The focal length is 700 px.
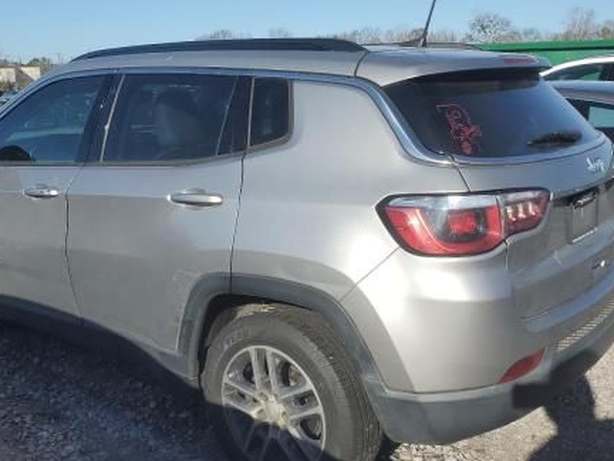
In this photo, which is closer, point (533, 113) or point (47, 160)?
point (533, 113)

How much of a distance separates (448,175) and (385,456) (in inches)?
58.3

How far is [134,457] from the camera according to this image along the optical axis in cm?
326

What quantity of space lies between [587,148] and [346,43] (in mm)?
1115

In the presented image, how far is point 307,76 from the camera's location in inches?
109

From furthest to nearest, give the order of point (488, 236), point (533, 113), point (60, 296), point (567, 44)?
point (567, 44), point (60, 296), point (533, 113), point (488, 236)

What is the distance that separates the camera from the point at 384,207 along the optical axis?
2.43 m

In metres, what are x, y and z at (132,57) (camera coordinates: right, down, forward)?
(-0.86, -0.85, 3.47)

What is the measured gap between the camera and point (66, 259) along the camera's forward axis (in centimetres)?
342

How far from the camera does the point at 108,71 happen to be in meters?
3.51

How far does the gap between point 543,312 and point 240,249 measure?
3.78ft

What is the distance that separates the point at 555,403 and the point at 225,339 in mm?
1878

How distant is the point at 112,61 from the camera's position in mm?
3528

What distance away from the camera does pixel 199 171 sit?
115 inches

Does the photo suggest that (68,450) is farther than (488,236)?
Yes

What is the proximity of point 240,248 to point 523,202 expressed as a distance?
1057 mm

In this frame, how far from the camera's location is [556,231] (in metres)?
2.62

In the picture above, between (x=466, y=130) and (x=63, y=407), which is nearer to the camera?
(x=466, y=130)

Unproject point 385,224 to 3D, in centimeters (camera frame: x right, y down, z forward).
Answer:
(27, -2, 242)

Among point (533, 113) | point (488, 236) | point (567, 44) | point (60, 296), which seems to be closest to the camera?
point (488, 236)

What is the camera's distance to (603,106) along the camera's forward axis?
17.9 ft

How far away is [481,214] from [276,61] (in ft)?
3.59

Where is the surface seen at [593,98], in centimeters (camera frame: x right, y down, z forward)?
(223, -102, 552)
